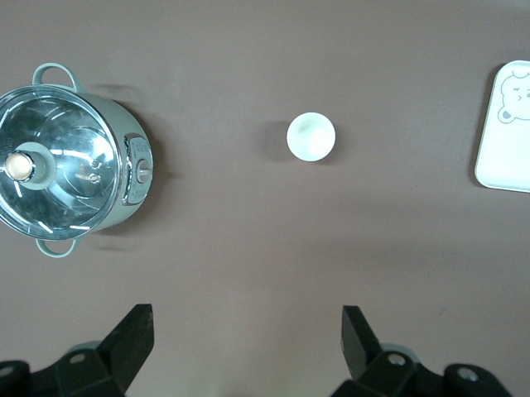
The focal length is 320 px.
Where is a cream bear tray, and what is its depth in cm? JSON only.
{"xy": [503, 161], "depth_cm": 57.7}
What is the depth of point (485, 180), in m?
0.579
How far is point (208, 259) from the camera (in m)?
0.643
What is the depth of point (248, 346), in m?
0.665
